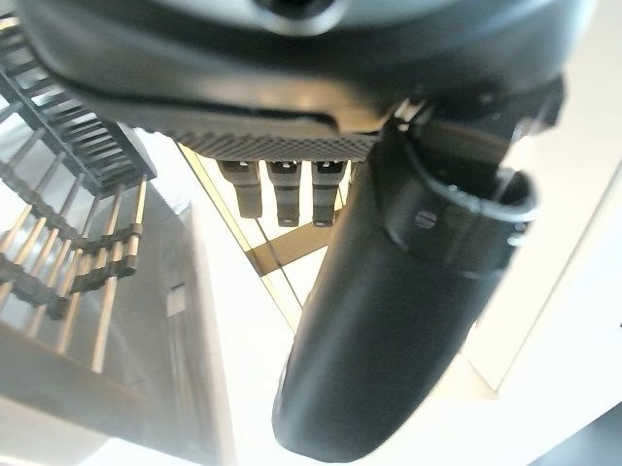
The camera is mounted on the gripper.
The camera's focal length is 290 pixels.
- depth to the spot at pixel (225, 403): 279 mm
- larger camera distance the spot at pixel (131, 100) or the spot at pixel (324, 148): the spot at pixel (324, 148)
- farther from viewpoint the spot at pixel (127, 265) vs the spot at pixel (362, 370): the spot at pixel (127, 265)
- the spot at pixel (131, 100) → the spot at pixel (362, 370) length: 70 mm
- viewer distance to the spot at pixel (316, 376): 73 mm
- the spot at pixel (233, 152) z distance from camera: 78 mm
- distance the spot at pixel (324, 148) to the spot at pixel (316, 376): 57 mm
